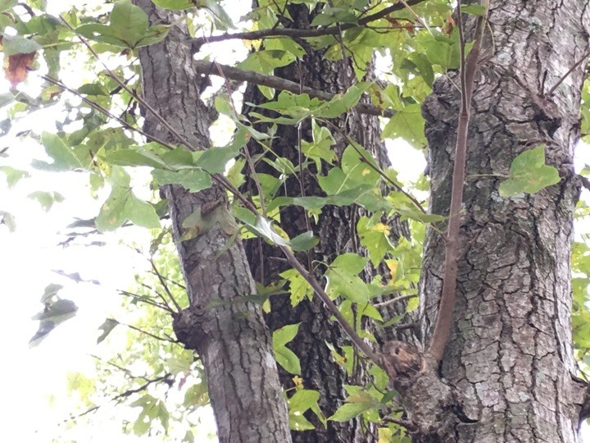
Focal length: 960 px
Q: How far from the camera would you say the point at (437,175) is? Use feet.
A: ~5.5 ft
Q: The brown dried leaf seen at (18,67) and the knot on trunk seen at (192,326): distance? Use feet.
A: ~1.7 ft
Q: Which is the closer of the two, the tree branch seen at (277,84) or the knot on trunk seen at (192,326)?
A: The knot on trunk
